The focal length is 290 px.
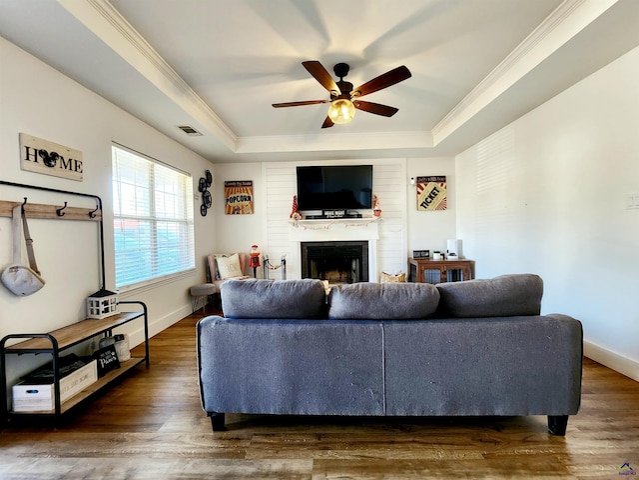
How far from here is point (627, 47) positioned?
2115mm

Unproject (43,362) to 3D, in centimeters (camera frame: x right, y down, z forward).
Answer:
(-193, 86, 206)

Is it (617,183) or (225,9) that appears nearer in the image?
(225,9)

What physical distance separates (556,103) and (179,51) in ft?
11.4

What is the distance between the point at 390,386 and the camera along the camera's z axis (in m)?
1.61

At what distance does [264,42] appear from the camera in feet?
7.44

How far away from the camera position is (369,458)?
4.93ft

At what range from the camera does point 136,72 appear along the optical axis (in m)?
2.25

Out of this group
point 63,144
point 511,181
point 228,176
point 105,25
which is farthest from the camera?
point 228,176

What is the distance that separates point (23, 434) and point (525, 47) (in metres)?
4.32

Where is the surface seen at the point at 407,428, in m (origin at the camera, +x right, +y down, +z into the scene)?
(0.52, 1.10, 1.73)

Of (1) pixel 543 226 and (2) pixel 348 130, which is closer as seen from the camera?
(1) pixel 543 226

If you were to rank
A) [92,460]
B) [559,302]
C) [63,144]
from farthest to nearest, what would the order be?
[559,302]
[63,144]
[92,460]

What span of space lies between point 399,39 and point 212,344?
2.52 metres

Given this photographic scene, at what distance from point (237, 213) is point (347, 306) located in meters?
4.00

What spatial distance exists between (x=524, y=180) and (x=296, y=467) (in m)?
3.58

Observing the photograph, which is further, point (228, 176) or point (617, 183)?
point (228, 176)

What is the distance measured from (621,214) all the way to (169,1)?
11.7ft

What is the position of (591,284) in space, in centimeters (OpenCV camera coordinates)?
(236, 39, 256)

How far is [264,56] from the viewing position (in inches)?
96.3

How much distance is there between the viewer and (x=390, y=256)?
201 inches

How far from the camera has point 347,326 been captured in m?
1.60

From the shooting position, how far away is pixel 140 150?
3219 mm
